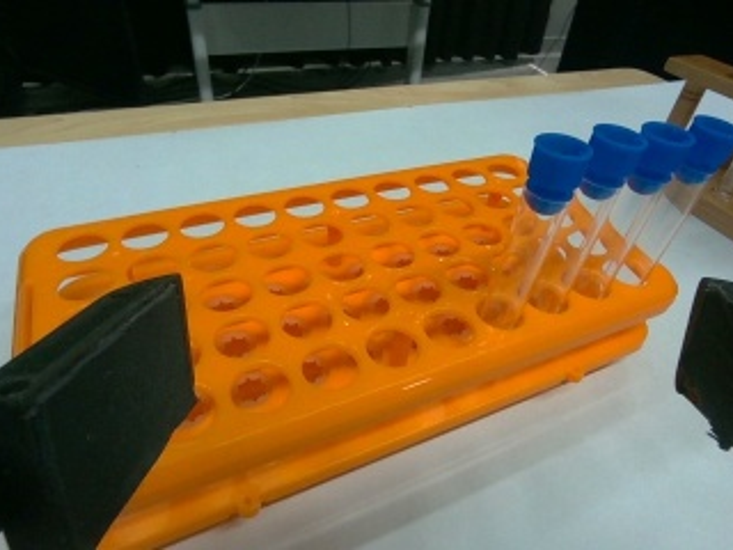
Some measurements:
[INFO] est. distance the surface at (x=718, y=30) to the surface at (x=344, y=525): 135.2 cm
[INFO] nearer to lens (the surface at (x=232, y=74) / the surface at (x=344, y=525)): the surface at (x=344, y=525)
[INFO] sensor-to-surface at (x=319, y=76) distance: 211.8 cm
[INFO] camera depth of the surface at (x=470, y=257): 20.7 cm
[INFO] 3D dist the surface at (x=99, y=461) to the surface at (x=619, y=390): 21.7 cm
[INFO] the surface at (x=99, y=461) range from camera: 6.4 cm
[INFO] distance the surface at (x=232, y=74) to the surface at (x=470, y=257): 207.7 cm
